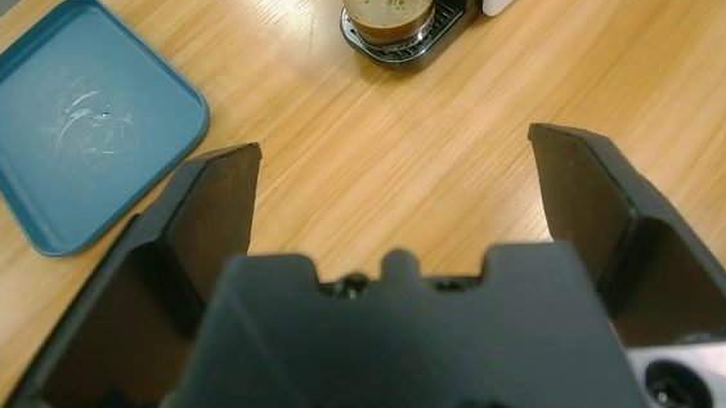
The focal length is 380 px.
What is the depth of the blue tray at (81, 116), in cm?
31.4
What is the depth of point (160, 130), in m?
0.32
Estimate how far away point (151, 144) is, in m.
0.31
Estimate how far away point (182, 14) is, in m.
0.36
